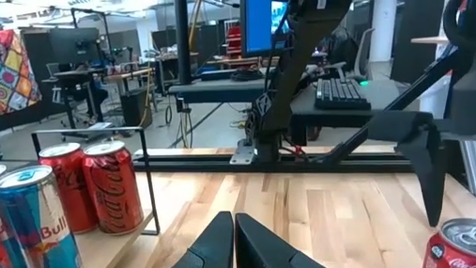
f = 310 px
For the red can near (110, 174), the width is 0.061 m.
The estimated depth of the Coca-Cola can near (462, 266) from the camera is 0.224 m.
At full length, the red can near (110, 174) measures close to 0.127 m.
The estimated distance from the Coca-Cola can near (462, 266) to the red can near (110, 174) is 0.362 m.
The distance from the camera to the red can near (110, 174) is 0.391 m.
